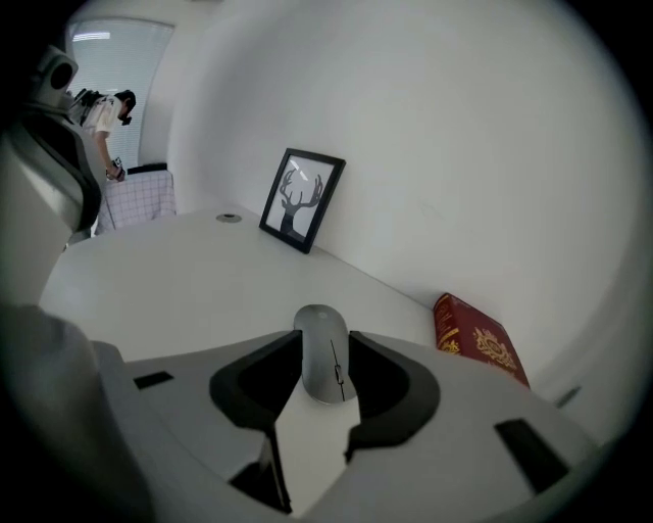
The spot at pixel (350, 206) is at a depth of 299mm.
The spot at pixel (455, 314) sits 197mm from the camera.
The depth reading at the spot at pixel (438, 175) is 207mm.
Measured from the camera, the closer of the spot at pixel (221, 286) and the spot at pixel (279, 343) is the spot at pixel (279, 343).
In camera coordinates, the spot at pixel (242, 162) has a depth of 402mm.
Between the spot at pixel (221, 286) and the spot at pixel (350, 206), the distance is 264mm.
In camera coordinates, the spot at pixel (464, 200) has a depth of 198mm.
